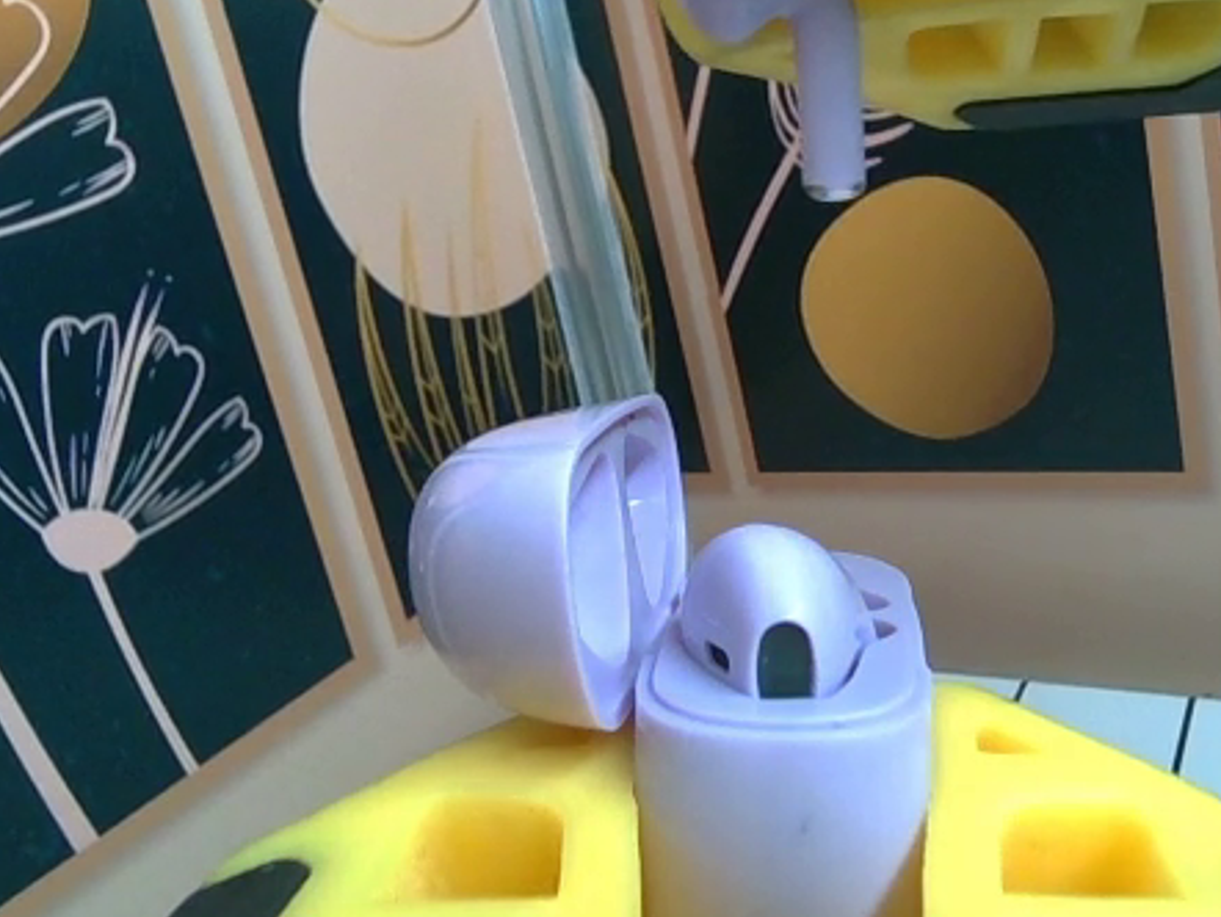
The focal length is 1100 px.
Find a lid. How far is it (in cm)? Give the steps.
Position in the image: (545, 539)
Edges: (538, 417), (559, 723)
Size in pixels = √((559 - 538)² + (723 - 417)²) = 307 px
Real size ≈ 2.2 cm
Depth = focal length × real size / size in pixels = 1100 × 2.2 / 307 = 7.9 cm
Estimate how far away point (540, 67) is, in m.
0.785
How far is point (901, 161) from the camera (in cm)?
70.7
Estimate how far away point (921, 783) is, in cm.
6.8
